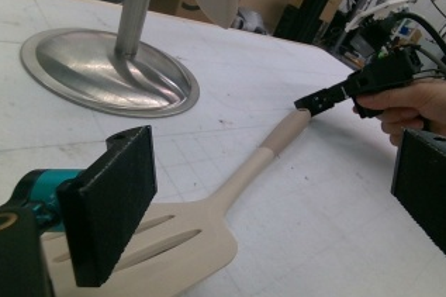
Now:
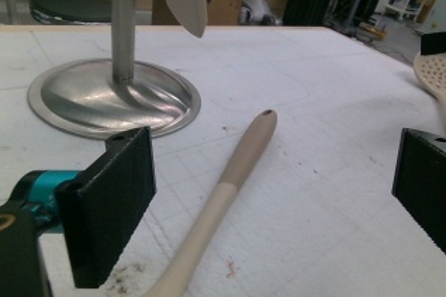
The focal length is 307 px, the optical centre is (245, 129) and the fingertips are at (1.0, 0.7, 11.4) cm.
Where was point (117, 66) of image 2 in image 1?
[122, 41]
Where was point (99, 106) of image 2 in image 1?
[96, 77]
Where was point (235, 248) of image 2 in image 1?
[227, 240]
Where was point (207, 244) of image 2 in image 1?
[199, 231]
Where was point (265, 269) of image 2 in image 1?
[255, 264]
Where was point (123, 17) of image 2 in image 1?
out of view
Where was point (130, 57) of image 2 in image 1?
[137, 34]
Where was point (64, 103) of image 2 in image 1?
[59, 67]
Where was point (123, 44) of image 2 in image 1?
[133, 20]
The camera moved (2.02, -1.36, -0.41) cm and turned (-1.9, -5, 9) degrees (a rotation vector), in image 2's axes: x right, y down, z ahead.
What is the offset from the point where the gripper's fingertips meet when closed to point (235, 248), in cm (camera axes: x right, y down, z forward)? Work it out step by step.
Same point in image 1: (227, 240)
Lens distortion: small
Without the rotation = (227, 240) rotated by (1.9, 5, -9) degrees = (270, 228)
Parallax in x = 270 − 235 = 35 px
Pixels from centre = 270 − 245 = 25 px
Depth = (focal length × move right − pixels from centre × move ahead) ÷ parallax = (307 × 2.02 − 25 × (-0.41)) ÷ 35 = (620.14 − (-10.25)) ÷ 35 = 630.39 ÷ 35 = 18.0 cm
Right of the camera = (x − centre x) × depth ÷ focal length = (235 − 245) × 18.0 ÷ 307 = -0.6 cm
Down from the camera = (y − centre y) × depth ÷ focal length = (248 − 129) × 18.0 ÷ 307 = 7.0 cm
From the fingertips = (right, down, depth) − fingertips = (-0.6, 7.0, 18.0) − (1.0, 0.7, 11.4) = (-1.6, 6.3, 6.6) cm
Between the fingers? no
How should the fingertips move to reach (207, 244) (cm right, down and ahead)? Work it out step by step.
Same point in image 1: (199, 231)
Lens distortion: small
Without the rotation = (199, 231) rotated by (1.9, 5, -9) degrees = (242, 223)
Parallax in x = 242 − 207 = 35 px
Pixels from centre = 242 − 245 = -3 px
Depth = (focal length × move right − pixels from centre × move ahead) ÷ parallax = (307 × 2.02 − (-3) × (-0.41)) ÷ 35 = (620.14 − 1.23) ÷ 35 = 618.91 ÷ 35 = 17.7 cm
Right of the camera = (x − centre x) × depth ÷ focal length = (207 − 245) × 17.7 ÷ 307 = -2.2 cm
Down from the camera = (y − centre y) × depth ÷ focal length = (244 − 129) × 17.7 ÷ 307 = 6.6 cm
From the fingertips = (right, down, depth) − fingertips = (-2.2, 6.6, 17.7) − (1.0, 0.7, 11.4) = (-3.2, 5.9, 6.3) cm
Between the fingers? no
